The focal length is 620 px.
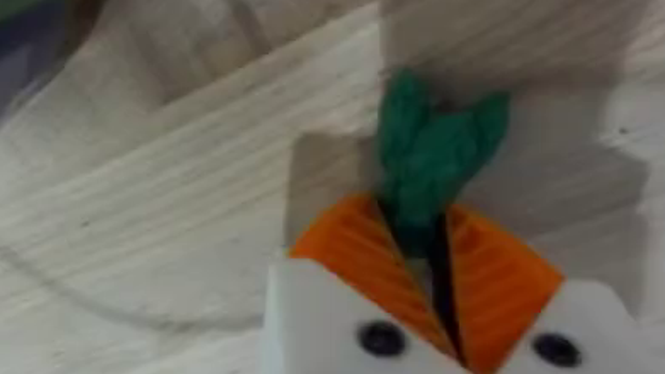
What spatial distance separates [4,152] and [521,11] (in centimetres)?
17.0

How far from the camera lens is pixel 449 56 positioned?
0.184 metres

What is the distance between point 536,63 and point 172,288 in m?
0.144

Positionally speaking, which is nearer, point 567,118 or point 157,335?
point 567,118

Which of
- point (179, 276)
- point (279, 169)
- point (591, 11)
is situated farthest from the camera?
point (179, 276)

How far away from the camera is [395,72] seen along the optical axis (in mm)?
186

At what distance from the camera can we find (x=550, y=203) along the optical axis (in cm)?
20.4

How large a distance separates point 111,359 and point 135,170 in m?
0.089

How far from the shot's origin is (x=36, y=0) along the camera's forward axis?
127 mm

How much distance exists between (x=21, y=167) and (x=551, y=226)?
179 millimetres

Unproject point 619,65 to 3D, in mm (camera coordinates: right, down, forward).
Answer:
(79, -34, 184)

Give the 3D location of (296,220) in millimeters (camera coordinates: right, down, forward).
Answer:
(-12, 11, 210)

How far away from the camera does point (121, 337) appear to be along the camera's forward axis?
0.238 m

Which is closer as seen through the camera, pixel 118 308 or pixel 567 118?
pixel 567 118

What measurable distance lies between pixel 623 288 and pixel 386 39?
0.378 feet

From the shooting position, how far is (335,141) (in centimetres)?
19.7

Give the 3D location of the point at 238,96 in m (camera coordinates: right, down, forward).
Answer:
(-0.029, -0.028, 0.191)

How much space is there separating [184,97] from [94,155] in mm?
40

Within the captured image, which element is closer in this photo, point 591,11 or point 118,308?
point 591,11

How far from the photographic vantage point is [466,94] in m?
0.189

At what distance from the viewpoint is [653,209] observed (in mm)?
204

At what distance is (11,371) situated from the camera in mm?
250

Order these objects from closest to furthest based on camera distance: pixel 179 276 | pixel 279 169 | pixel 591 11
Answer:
pixel 591 11 < pixel 279 169 < pixel 179 276
